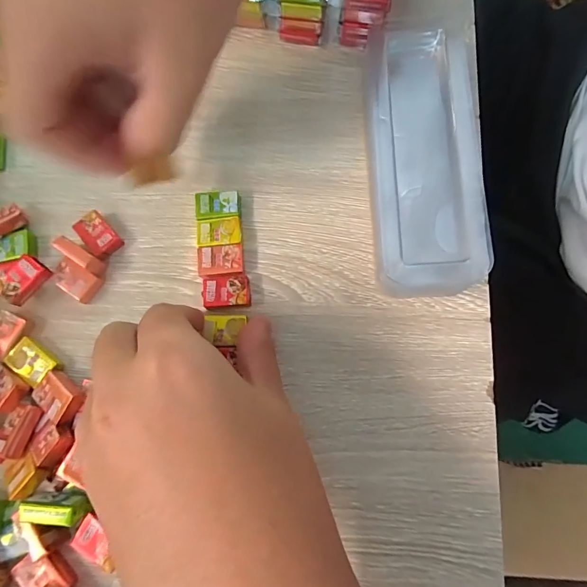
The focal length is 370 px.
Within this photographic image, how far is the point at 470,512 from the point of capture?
7.29 inches

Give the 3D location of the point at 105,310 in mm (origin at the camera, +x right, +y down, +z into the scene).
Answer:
(-108, 10, 216)

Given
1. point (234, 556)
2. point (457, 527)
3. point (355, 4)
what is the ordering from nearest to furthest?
point (234, 556)
point (457, 527)
point (355, 4)

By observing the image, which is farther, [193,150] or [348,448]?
[193,150]

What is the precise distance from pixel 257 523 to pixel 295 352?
0.104m

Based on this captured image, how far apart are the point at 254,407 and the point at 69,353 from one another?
0.460 feet

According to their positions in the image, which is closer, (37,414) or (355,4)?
(37,414)

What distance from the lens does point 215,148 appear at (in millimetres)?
234

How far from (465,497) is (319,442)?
0.251ft

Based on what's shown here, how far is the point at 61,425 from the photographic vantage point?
19.2 centimetres

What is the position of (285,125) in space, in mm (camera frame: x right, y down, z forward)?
(-5, -106, 237)

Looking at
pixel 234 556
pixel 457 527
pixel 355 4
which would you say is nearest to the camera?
pixel 234 556

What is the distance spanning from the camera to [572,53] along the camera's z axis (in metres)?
0.401

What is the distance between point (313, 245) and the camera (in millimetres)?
219

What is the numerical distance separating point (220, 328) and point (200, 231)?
0.192ft

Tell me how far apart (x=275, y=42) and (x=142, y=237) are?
159 mm

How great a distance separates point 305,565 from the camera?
0.109 metres

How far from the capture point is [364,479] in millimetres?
191

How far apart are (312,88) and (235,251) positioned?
0.398 feet

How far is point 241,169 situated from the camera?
23.2 cm

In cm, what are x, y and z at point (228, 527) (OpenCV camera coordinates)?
(-1.9, 6.7, 10.7)

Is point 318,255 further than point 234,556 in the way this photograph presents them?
Yes

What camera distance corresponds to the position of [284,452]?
12.7 centimetres
